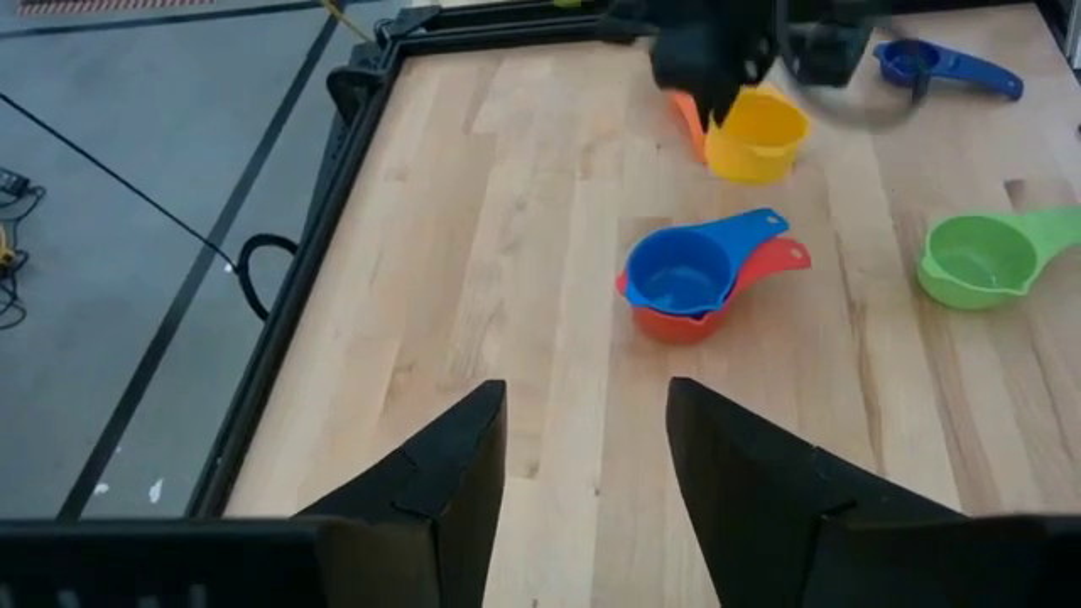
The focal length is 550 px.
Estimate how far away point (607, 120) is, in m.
0.598
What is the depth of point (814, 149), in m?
0.525
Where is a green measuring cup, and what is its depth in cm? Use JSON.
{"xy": [988, 250], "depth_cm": 41.9}
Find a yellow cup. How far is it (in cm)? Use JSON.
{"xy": [752, 144], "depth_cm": 49.1}
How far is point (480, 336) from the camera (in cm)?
48.4
